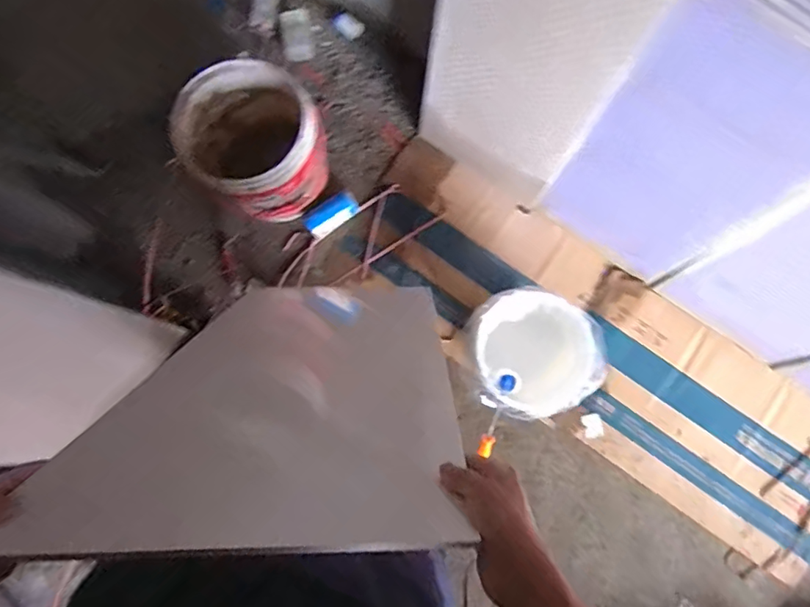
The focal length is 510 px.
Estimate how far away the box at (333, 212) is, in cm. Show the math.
Edges: (307, 231), (355, 197)
True size ≈ 18.1 cm
Size in pixels = √((355 - 307)² + (231 - 197)²) = 59 px
Depth = focal length × true size / size in pixels = 510 × 18.1 / 59 = 156.5 cm
